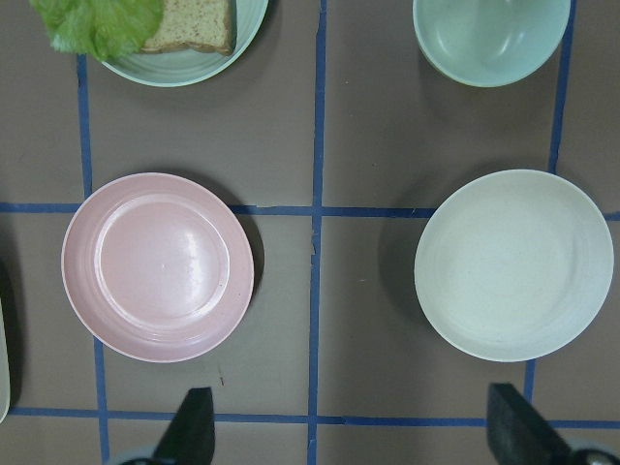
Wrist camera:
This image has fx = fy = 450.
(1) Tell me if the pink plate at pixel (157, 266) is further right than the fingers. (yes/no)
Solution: no
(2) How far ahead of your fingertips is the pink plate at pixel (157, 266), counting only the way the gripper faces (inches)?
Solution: I'd say 13.0 inches.
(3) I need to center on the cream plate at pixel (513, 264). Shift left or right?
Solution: right
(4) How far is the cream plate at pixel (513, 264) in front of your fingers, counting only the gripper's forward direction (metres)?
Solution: 0.316 metres more.
